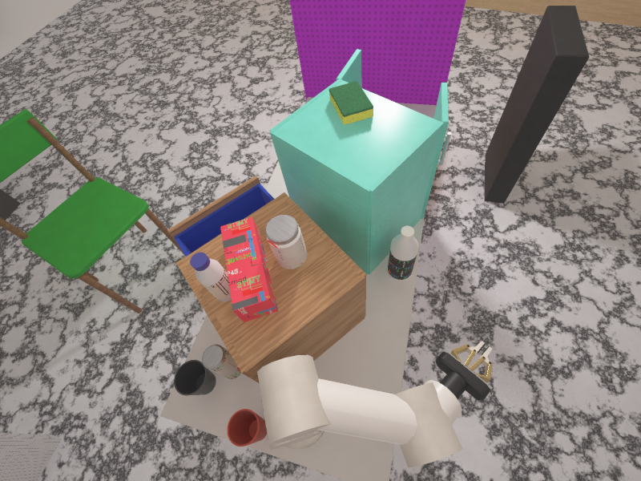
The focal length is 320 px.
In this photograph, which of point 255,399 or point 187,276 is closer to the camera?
point 187,276

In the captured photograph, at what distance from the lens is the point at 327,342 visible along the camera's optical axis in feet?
2.54

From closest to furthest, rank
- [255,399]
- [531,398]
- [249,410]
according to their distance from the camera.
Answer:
[249,410] < [255,399] < [531,398]

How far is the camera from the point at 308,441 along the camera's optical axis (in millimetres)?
685

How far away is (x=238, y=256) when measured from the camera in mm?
625

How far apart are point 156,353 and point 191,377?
3.081 feet

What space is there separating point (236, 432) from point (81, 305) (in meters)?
1.57

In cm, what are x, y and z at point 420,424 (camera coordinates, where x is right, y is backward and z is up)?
(17.0, -54.8, -31.4)

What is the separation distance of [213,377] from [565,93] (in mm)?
1574

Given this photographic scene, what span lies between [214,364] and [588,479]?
1.39 metres

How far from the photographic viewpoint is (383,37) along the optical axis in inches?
44.01

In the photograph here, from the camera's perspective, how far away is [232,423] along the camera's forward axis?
2.180ft

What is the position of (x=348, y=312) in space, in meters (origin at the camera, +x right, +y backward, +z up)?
(0.062, -0.719, -0.161)

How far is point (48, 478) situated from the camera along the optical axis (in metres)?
1.33

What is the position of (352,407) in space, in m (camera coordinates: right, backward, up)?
(0.052, -0.531, -0.277)

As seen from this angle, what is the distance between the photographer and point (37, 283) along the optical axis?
1873 mm

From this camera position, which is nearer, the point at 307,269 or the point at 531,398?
the point at 307,269

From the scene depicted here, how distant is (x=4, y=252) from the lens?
203.3cm

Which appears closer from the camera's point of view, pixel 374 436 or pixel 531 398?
pixel 374 436

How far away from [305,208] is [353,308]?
32.5cm

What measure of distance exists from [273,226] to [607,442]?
4.959 ft

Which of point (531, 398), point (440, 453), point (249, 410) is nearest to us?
point (440, 453)

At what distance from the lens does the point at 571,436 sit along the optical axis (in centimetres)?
121.2
